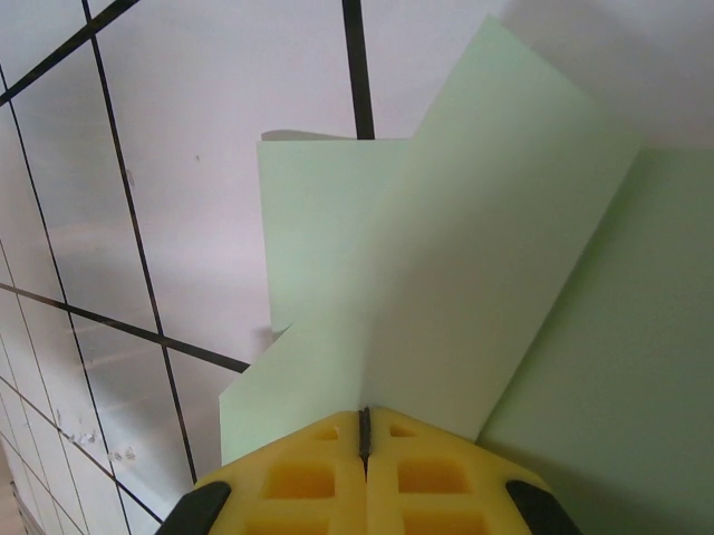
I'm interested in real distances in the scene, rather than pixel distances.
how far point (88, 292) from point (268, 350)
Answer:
12.6 cm
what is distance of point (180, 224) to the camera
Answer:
12.5 cm
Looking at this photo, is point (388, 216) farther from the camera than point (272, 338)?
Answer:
no
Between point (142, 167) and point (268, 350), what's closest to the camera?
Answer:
point (268, 350)
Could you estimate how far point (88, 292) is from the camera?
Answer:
19.1 cm
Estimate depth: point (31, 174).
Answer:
20.1 cm
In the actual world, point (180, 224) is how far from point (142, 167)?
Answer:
2.4 cm
